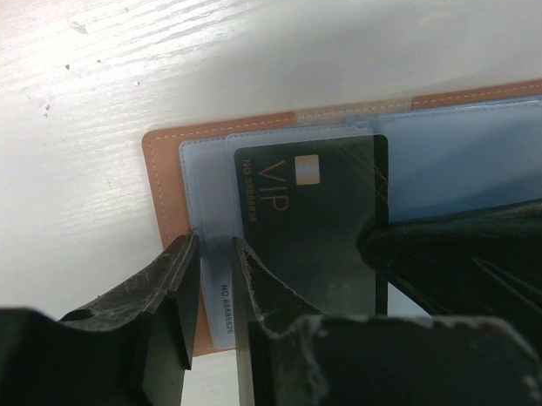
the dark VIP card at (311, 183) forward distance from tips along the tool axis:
1.8 cm
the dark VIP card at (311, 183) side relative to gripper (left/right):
right
